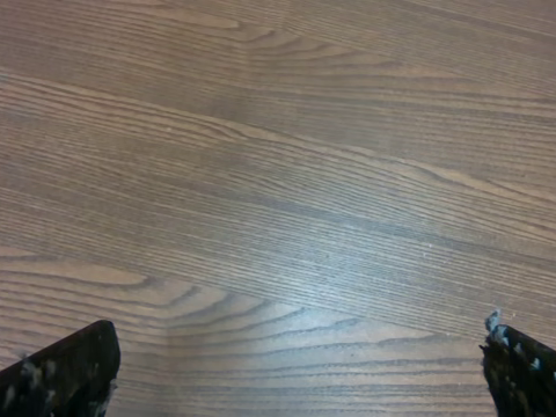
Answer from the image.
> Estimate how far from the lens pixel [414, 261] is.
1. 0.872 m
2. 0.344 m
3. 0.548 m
2
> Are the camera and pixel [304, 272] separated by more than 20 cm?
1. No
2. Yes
2
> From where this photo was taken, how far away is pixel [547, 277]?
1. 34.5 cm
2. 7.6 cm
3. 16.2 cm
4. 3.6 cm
1
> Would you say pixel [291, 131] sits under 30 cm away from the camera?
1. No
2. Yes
1
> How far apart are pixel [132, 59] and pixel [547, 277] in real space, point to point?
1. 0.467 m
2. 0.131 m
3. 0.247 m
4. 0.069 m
1
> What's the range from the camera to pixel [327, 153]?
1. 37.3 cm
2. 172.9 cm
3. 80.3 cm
1
